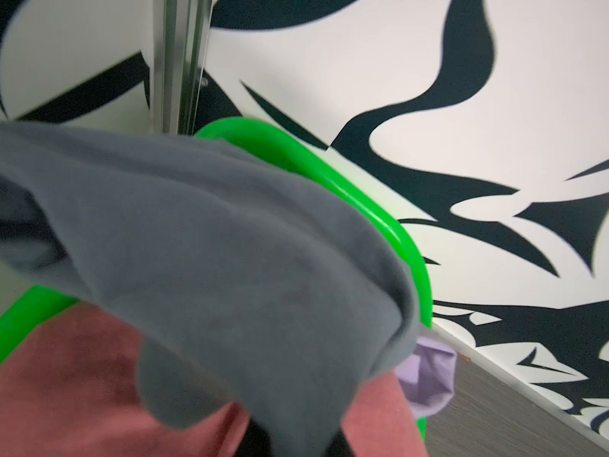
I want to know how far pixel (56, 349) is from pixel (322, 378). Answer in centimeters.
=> 12.2
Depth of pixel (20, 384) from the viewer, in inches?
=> 4.0
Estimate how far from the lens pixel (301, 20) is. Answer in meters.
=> 0.200
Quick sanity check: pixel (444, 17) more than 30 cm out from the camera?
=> No
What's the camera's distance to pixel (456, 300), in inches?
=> 15.1
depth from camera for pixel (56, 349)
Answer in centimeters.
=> 11.1
